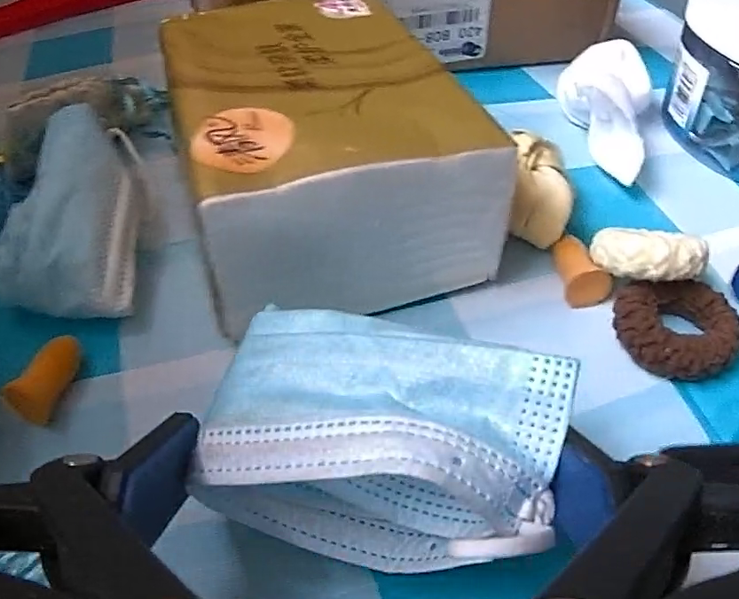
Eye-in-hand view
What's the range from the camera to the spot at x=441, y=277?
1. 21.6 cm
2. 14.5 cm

1

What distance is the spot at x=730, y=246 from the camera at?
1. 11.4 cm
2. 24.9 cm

2

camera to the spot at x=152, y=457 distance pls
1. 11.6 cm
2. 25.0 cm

1

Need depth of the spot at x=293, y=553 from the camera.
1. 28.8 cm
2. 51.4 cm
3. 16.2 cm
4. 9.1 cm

3

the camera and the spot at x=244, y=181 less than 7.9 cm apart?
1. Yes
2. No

2

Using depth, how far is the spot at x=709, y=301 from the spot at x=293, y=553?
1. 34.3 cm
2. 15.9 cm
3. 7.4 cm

2

